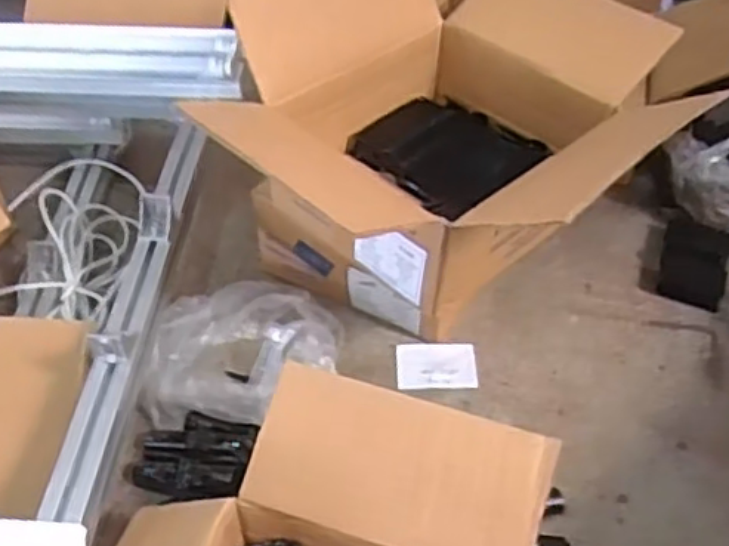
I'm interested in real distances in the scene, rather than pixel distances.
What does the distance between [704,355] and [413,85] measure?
0.52 metres

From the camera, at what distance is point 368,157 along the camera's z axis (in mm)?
1122

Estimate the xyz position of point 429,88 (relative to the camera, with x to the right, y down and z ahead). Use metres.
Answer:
(0.091, -0.259, 1.192)

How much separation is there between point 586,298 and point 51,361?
0.67 m

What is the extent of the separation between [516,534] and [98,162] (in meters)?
0.86

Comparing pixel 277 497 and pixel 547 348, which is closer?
pixel 277 497

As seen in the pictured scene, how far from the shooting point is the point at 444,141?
1136 mm

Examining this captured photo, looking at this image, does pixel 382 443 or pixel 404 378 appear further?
pixel 404 378

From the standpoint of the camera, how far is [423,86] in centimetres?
118.1

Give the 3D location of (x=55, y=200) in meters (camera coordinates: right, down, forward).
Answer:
(-0.414, -0.097, 1.139)

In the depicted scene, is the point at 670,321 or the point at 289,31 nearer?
the point at 289,31

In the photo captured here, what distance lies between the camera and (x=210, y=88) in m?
1.20

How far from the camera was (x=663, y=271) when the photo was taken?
44.96 inches

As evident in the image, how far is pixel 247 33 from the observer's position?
0.96 m

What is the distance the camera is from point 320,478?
2.516 feet

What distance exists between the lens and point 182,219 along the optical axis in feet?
3.38

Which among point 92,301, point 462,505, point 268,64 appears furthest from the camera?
point 92,301

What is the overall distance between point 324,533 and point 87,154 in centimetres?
76.3

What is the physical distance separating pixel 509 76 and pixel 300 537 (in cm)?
68.4

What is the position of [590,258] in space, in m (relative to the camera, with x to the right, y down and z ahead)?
(0.319, -0.021, 1.186)

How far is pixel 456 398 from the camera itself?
3.274 feet

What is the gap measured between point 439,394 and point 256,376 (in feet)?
0.78

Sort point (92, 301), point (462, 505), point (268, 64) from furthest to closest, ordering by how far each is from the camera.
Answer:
point (92, 301)
point (268, 64)
point (462, 505)
